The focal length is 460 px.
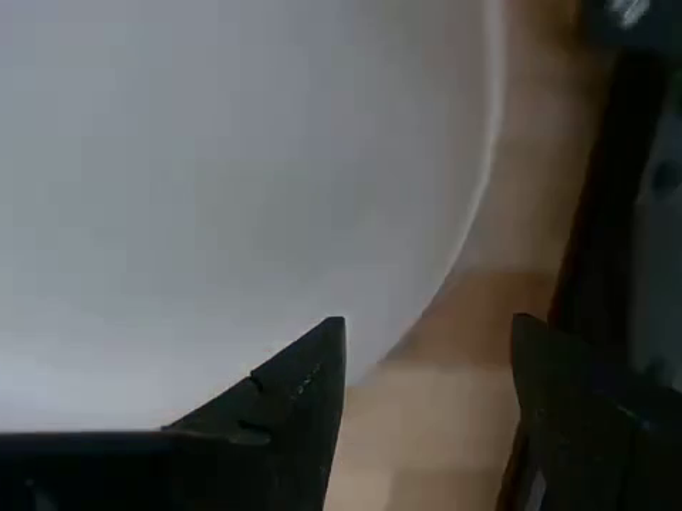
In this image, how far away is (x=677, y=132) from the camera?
0.385 ft

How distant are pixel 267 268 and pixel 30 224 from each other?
2.87 inches

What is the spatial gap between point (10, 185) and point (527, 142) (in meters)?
0.16

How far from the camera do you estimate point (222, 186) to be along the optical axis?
0.15 meters

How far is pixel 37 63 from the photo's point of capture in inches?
5.21

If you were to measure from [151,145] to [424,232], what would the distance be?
8.8cm

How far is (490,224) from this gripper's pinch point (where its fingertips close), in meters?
0.06

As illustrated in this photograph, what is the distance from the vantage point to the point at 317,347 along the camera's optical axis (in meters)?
0.09

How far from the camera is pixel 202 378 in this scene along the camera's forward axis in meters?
0.18

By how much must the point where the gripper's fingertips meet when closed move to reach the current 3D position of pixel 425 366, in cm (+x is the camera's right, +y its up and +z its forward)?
(1.2, -2.5, 7.0)

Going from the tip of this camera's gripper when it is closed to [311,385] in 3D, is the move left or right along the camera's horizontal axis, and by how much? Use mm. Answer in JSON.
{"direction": "left", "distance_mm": 26}

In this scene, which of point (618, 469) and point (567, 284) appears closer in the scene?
point (618, 469)

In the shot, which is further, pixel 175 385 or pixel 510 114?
pixel 175 385

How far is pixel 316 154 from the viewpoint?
0.14m

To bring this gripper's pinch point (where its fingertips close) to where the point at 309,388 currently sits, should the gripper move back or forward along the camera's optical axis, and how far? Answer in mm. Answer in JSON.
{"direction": "back", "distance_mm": 36}

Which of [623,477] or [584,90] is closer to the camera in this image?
[623,477]

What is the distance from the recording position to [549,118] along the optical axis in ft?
0.45

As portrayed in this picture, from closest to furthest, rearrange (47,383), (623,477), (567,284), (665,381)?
(623,477), (665,381), (567,284), (47,383)

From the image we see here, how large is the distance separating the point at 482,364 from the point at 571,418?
0.11 m

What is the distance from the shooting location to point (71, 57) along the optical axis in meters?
0.13

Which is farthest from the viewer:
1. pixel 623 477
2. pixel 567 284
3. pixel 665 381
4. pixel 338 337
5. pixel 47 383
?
pixel 47 383

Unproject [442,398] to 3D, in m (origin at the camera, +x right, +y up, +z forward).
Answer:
(0.041, -0.058, 0.184)

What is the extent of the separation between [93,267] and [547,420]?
143 millimetres

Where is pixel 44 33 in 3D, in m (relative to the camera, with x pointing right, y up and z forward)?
(-0.078, 0.059, 0.129)

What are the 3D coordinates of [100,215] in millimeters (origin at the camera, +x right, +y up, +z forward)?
(-74, 13, 150)

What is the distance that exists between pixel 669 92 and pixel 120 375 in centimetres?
19.8

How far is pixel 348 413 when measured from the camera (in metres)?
0.19
